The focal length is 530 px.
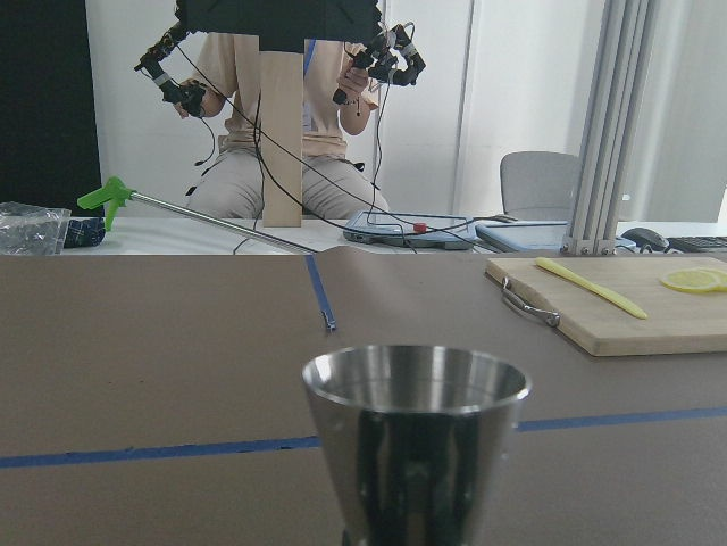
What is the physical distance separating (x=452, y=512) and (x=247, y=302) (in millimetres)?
419

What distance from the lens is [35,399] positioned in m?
0.345

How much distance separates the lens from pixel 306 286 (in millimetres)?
579

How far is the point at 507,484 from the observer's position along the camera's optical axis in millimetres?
289

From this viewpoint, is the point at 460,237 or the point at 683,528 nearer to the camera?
the point at 683,528

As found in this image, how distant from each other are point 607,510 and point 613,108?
55.9cm

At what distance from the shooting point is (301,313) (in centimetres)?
50.5

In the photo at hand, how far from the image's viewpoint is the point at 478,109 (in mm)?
2635

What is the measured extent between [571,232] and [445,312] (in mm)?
310

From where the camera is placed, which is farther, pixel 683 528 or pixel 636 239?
pixel 636 239

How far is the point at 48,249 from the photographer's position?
902 mm

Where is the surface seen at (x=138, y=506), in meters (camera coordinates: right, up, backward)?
(-0.112, -0.114, -0.260)

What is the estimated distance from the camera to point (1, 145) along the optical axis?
7.023 feet

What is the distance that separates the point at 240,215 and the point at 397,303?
3.161 feet

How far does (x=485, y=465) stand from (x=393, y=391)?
0.142 feet

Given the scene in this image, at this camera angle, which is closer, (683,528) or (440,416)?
(440,416)

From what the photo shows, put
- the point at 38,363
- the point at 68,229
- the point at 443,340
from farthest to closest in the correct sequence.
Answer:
the point at 68,229
the point at 443,340
the point at 38,363

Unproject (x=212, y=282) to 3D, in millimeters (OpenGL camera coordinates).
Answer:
(-164, -7, -573)

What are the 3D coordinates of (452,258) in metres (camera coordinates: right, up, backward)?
(0.119, 0.023, -0.711)

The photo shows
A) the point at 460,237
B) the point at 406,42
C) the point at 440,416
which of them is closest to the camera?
the point at 440,416

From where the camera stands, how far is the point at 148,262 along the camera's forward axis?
631mm

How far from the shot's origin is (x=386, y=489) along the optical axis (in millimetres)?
133

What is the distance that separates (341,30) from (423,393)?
116.2 centimetres
